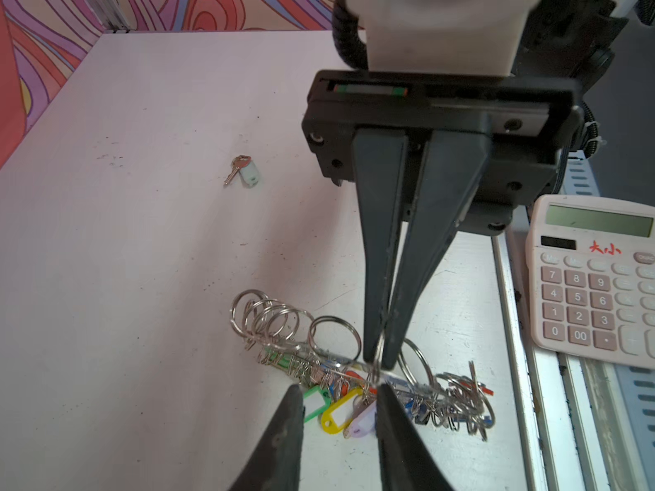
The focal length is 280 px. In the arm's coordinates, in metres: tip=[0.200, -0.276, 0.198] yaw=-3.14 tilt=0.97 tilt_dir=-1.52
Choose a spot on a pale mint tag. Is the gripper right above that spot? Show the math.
Pale mint tag: pixel (247, 171)
Going straight down, the gripper lands at: (352, 404)
Gap right in the image ~ -0.139 m
Gap up in the image ~ 0.264 m
Image right, in the arm's axes = (cos(yaw), sin(yaw)) = (cos(-3.14), sin(-3.14)) = (-1.000, -0.002)
Image up, in the arm's axes = (-sin(yaw), cos(yaw)) = (0.002, -1.000)
Move = gap right * image right + gap up * image up = -0.139 * (-1.000, -0.002) + 0.264 * (0.002, -1.000) = (0.140, -0.264) m
Target = tip + move = (0.200, -0.276) + (0.140, -0.264) = (0.340, -0.540) m
Distance to move = sqrt(0.140**2 + (-0.264)**2) = 0.299 m
Lined up (within 0.02 m)? 0.299 >= 0.02, so no
